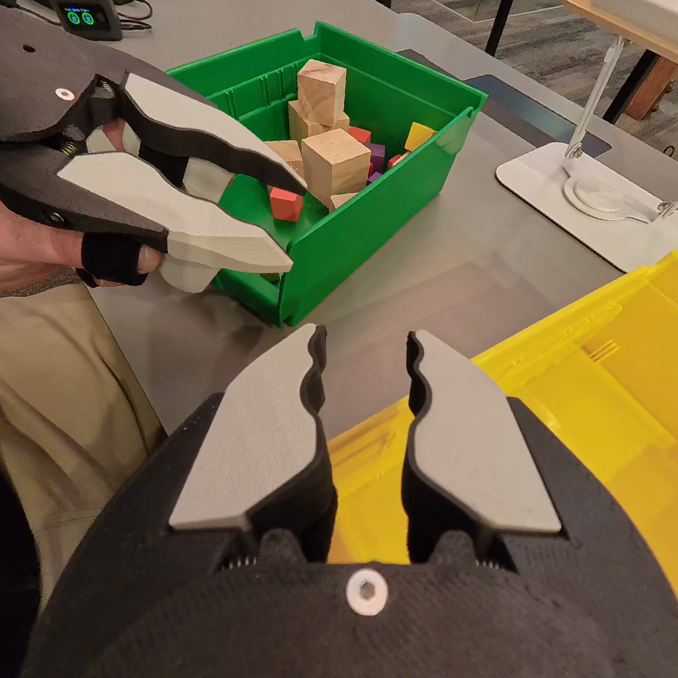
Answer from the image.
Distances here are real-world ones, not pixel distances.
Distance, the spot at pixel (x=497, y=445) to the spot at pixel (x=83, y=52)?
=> 22.8 centimeters.
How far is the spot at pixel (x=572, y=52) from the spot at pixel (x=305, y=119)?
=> 348.5 centimeters.
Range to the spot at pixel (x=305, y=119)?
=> 37.8 centimeters.
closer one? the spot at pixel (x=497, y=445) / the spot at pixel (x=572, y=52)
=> The spot at pixel (x=497, y=445).
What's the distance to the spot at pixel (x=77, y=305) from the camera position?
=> 31.8 centimeters.
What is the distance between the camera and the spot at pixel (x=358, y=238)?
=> 28.2 centimeters.
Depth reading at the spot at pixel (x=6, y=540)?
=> 20.2 centimeters.
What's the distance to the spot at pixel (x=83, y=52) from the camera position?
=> 16.7 centimeters.
